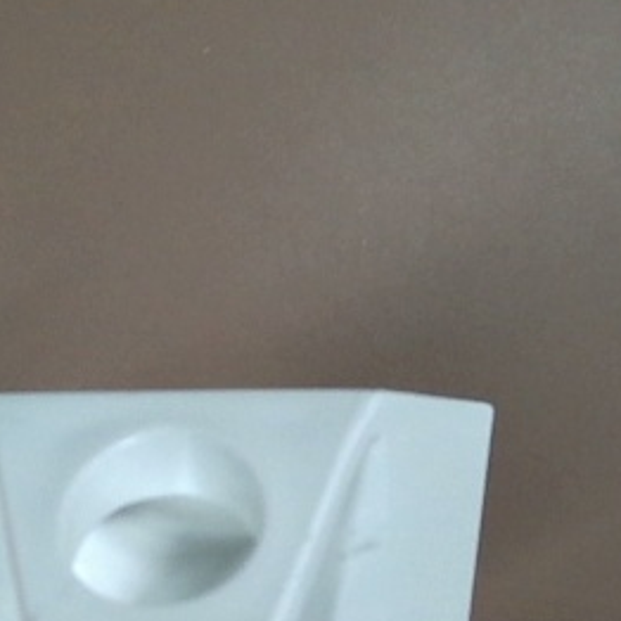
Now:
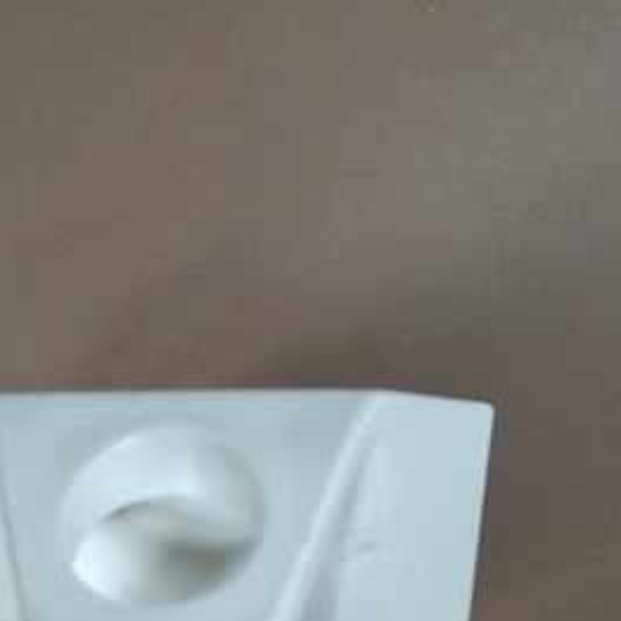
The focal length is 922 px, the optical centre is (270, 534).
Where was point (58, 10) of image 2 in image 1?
out of view
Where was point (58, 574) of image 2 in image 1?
moved
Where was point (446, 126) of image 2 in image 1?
[229, 164]
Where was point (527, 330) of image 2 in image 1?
[327, 359]
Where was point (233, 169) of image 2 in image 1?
[13, 221]
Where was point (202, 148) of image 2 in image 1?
out of view
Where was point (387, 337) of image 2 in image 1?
[184, 376]
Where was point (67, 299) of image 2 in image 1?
out of view
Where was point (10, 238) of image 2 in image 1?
out of view
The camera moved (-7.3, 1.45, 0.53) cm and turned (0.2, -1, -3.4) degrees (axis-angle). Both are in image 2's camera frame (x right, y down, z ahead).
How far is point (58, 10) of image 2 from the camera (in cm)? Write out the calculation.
In image 1: out of view, so can't triangulate
Depth ≈ 34.1 cm
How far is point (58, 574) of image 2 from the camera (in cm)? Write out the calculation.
In image 1: it moved, so can't triangulate
Depth ≈ 10.0 cm
